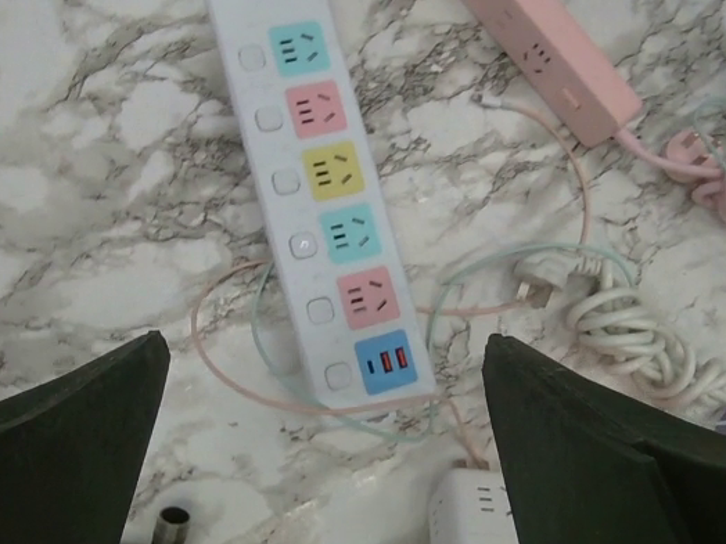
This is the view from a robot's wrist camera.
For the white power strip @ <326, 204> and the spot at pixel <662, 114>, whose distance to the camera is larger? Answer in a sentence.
I think the spot at pixel <662, 114>.
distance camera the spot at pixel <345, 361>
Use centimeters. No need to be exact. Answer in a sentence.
The camera is 34 cm from the spot at pixel <345, 361>.
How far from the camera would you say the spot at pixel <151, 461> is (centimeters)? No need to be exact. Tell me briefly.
Estimated at 35 cm.
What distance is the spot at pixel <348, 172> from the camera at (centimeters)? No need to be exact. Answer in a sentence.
The camera is 35 cm from the spot at pixel <348, 172>.
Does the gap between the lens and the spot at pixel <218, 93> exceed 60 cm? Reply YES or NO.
NO.
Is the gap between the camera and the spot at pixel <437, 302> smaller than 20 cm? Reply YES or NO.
NO.
